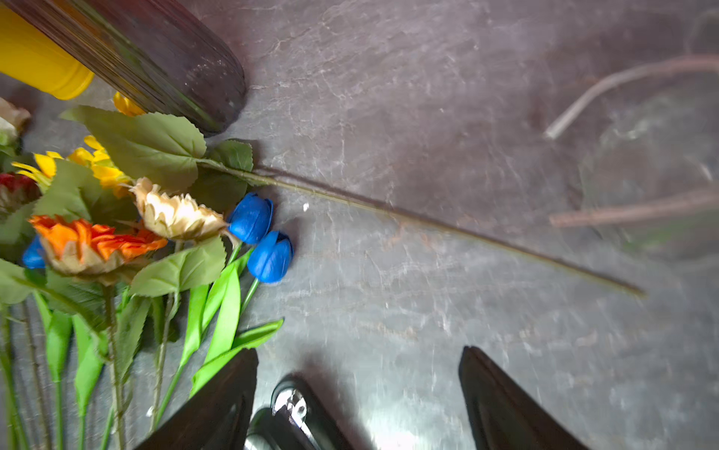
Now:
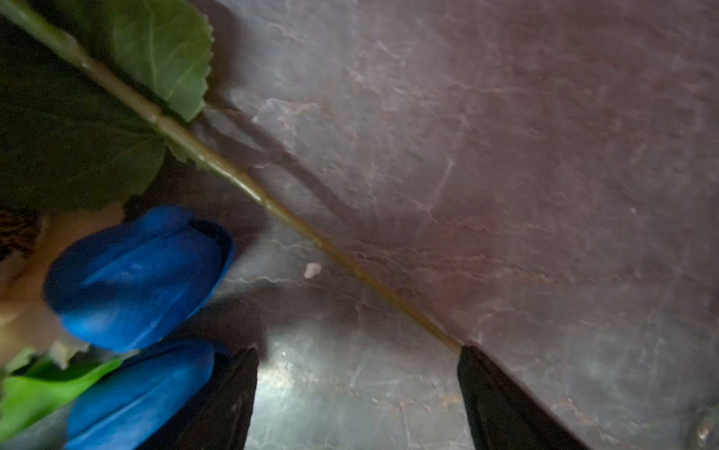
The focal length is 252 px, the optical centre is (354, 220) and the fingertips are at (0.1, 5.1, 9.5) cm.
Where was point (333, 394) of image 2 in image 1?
[332, 257]
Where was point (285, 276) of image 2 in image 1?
[297, 213]
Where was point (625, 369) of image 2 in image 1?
[494, 184]
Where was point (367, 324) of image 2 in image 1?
[335, 219]
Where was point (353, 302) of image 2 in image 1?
[325, 213]
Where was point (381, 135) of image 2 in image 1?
[313, 147]
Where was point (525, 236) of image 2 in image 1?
[391, 149]
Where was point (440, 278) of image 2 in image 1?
[358, 186]
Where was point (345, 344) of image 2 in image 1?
[329, 232]
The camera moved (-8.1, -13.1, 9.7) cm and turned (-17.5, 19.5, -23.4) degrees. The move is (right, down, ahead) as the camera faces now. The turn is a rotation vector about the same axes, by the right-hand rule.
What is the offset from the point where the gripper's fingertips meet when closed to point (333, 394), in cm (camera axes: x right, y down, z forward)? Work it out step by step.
Match in image 1: (332, 257)
Lens distortion: small
Corrected for the turn = (332, 257) rotated by (17.5, -19.5, 23.4) degrees = (242, 148)
Parallax in y = 148 - 394 = -246 px
Pixels from centre = 148 - 220 = -72 px
Depth = (focal length * move down - pixels from centre * move ahead) / parallax = (252 * (-13.1) - (-72) * 9.7) / (-246) = (-3301.2 - (-698.4)) / (-246) = -2602.8 / (-246) = 10.6 cm
Right of the camera ~ -0.9 cm
Down from the camera ~ 6.8 cm
Offset = (right, down, depth) - fingertips = (-0.9, 6.8, 10.6) - (0.1, 5.1, 9.5) = (-1.0, 1.7, 1.1) cm
Between the fingers? no
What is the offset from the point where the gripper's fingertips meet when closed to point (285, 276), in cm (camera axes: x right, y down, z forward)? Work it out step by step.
Match in image 1: (297, 213)
Lens distortion: small
Corrected for the turn = (297, 213) rotated by (17.5, -19.5, 23.4) degrees = (216, 78)
Parallax in y = 78 - 276 = -198 px
Pixels from centre = 78 - 220 = -142 px
Depth = (focal length * move down - pixels from centre * move ahead) / parallax = (252 * (-13.1) - (-142) * 9.7) / (-198) = (-3301.2 - (-1377.4)) / (-198) = -1923.8 / (-198) = 9.7 cm
Right of the camera ~ -2.7 cm
Down from the camera ~ 2.0 cm
Offset = (right, down, depth) - fingertips = (-2.7, 2.0, 9.7) - (0.1, 5.1, 9.5) = (-2.8, -3.1, 0.2) cm
Between the fingers? no
